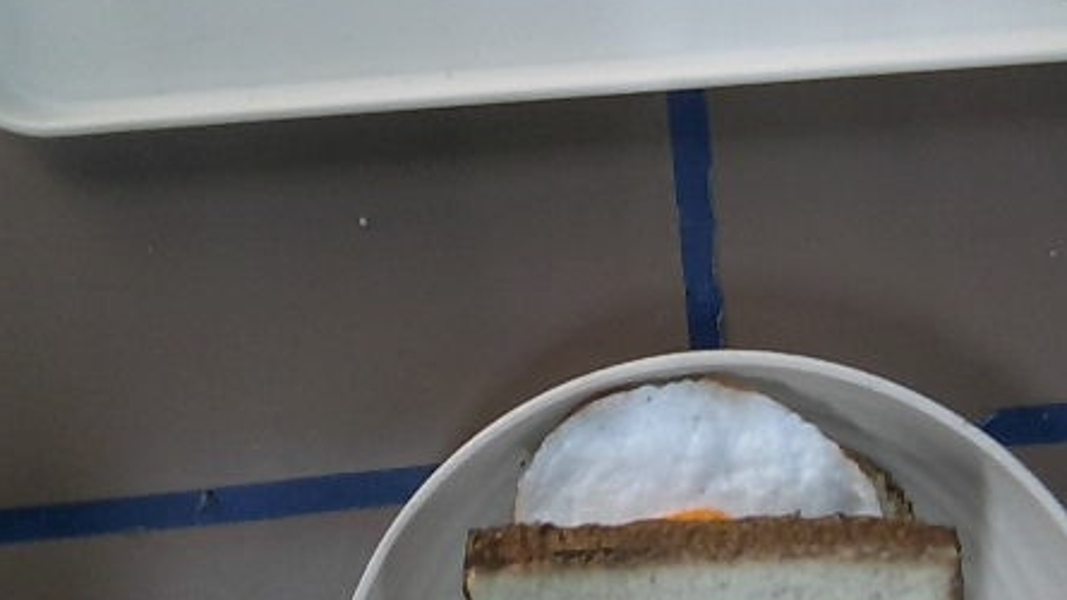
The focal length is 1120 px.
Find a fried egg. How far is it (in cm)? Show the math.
Pixel: (698, 447)
Edges: (533, 456), (837, 445)
Span in the image = √((837 − 533)² + (456 − 445)²) = 304 px
Actual span ≈ 7.2 cm
Distance = focal length × actual span ÷ span in the image = 1120 × 7.2 ÷ 304 = 26.5 cm
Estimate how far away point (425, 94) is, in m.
0.280
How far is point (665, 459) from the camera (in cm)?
26.5
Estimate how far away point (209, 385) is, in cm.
30.0
